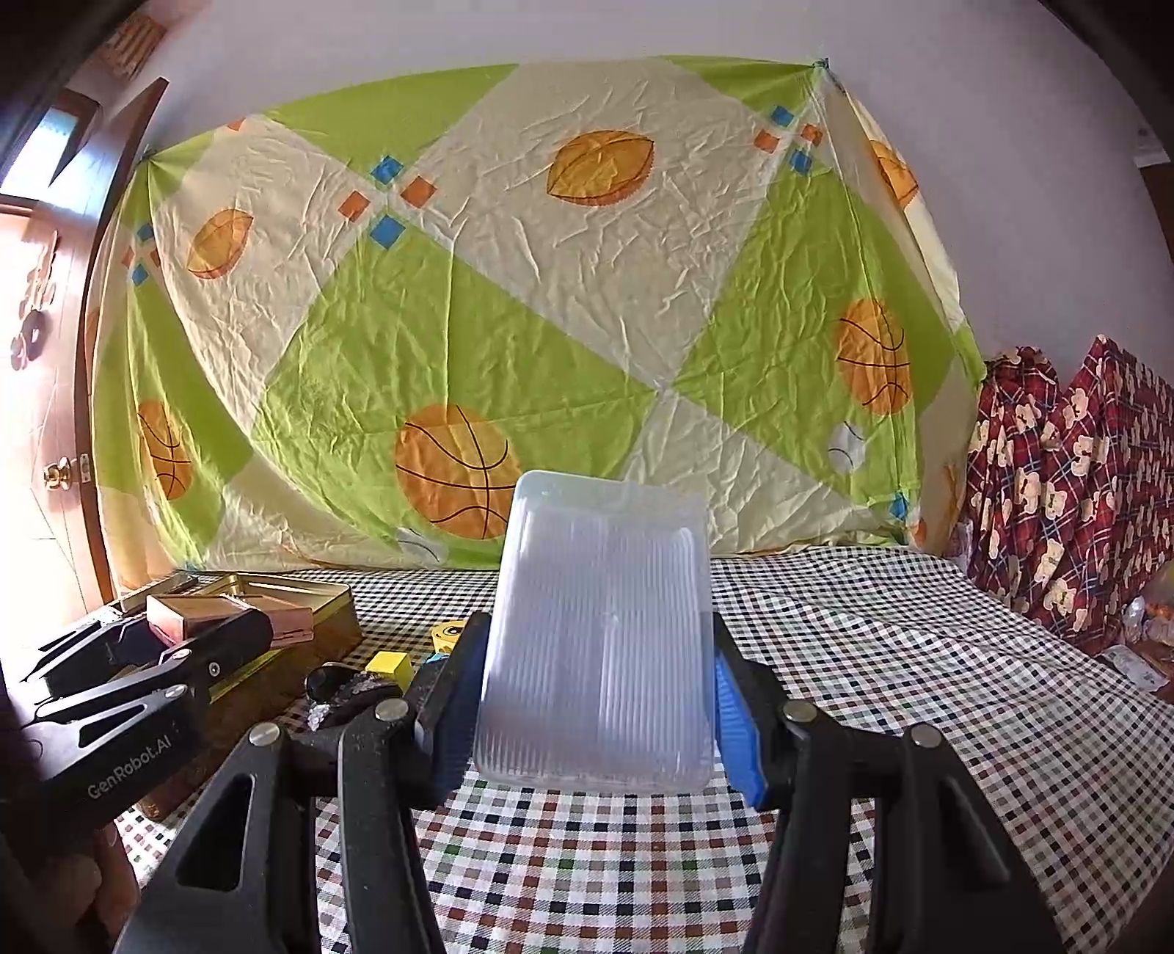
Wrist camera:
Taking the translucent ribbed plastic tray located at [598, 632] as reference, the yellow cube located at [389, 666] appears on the left side in the photo.
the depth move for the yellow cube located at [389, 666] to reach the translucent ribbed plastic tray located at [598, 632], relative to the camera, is closer
